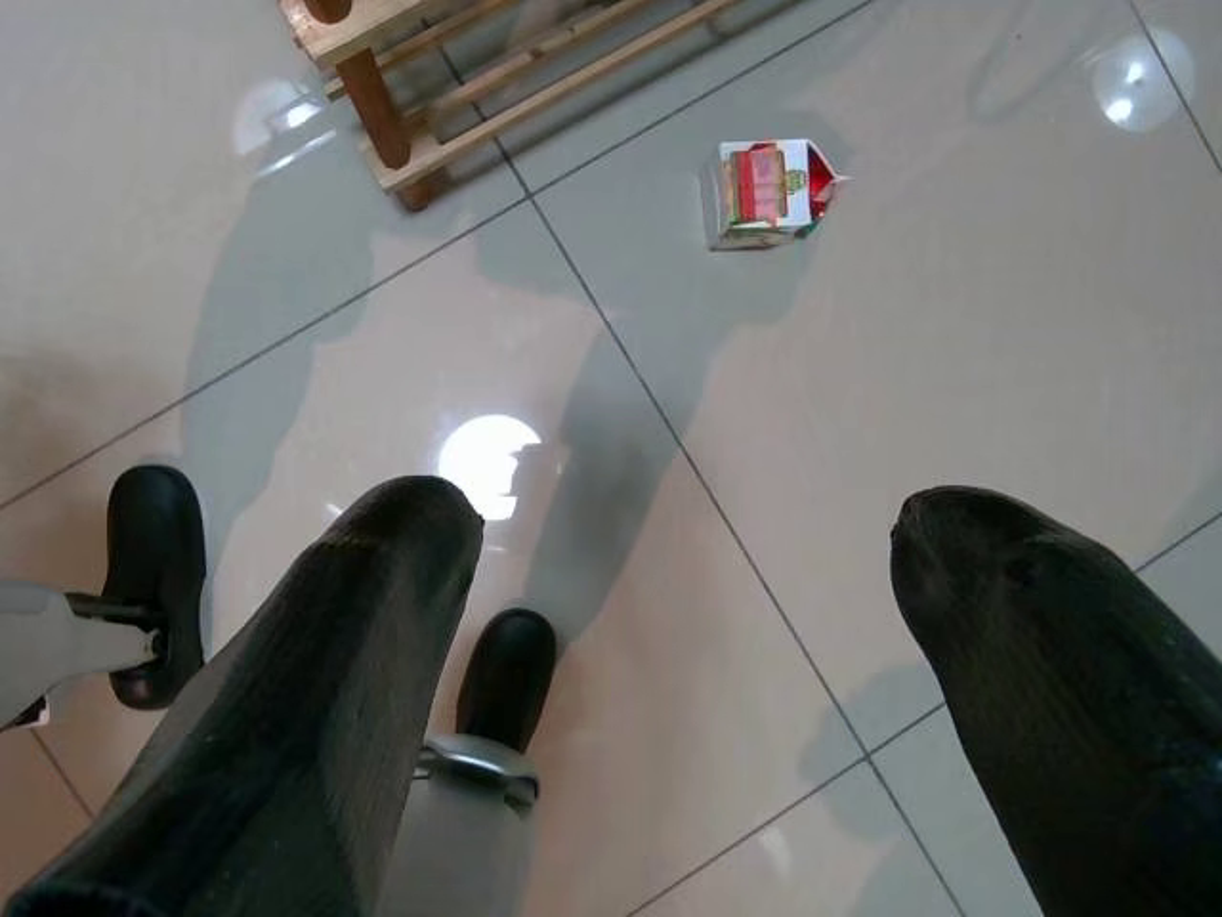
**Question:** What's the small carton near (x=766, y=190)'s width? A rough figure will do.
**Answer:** 11 centimeters.

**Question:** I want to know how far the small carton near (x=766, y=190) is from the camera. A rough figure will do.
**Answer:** 62 centimeters.

